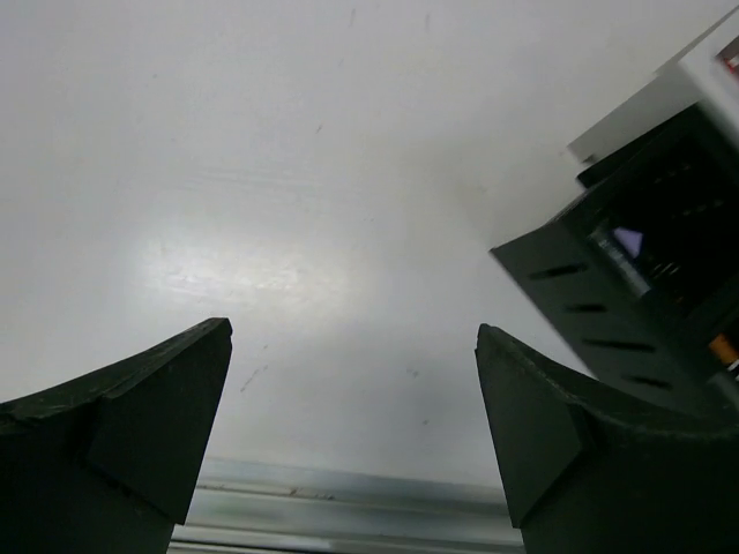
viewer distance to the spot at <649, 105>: 29 cm.
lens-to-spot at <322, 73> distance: 38 cm.
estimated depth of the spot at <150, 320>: 35 cm.
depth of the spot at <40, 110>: 36 cm.
